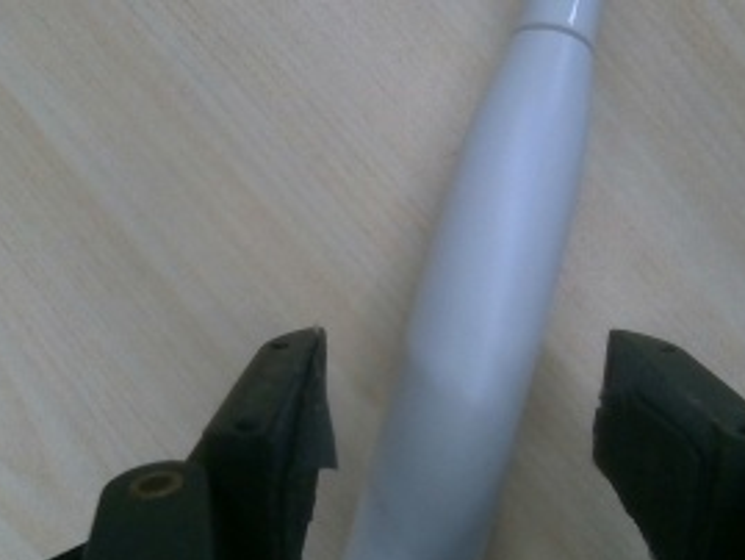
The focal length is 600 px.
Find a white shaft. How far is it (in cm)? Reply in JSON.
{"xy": [494, 267], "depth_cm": 10.9}
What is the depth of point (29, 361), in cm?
13.2
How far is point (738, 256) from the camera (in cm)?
13.0
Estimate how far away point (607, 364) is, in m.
0.10
